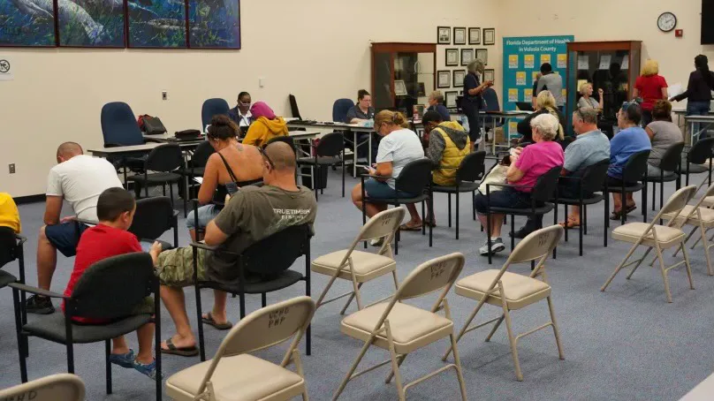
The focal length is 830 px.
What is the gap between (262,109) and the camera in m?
9.64

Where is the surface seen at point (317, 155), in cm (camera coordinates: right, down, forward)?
(-44, -50, 923)

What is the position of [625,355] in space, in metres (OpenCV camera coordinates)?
(1.42, 0.82, 4.38)

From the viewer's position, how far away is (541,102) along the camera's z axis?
27.2 ft

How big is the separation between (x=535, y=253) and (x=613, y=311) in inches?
47.8

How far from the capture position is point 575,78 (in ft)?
48.2

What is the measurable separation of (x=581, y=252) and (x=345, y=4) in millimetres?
7340

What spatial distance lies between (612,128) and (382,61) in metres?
4.01

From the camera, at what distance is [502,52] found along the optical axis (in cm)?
1602

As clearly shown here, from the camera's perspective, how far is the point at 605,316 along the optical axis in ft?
16.6

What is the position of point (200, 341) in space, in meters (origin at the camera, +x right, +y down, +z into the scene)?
(-0.81, 0.73, 4.27)

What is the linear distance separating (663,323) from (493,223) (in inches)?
78.4

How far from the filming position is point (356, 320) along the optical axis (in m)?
3.64

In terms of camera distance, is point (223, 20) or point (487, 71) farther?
point (487, 71)

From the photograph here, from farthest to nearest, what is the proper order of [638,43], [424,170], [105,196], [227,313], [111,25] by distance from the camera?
[638,43] > [111,25] > [424,170] > [227,313] > [105,196]

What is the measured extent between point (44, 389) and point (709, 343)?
3.63m

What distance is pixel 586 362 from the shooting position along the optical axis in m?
4.28

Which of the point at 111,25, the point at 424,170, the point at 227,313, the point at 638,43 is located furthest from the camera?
the point at 638,43

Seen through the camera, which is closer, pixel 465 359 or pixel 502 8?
pixel 465 359

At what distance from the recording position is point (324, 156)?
30.9 ft

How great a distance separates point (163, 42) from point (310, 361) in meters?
7.12

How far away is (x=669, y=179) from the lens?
7816 mm

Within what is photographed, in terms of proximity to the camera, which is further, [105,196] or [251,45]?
[251,45]
